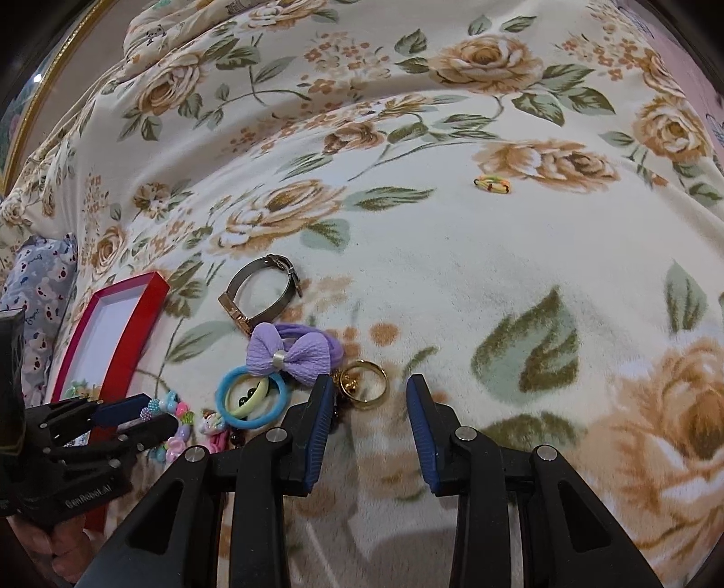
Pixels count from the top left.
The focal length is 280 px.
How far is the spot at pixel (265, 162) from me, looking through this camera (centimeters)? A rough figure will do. 36 centimeters
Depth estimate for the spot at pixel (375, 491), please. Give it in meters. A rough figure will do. 0.10 meters
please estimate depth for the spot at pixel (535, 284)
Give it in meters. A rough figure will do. 0.13 meters
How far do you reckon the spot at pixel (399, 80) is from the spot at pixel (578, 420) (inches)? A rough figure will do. 19 inches
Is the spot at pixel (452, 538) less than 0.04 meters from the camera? no
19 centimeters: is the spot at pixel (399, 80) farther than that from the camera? yes
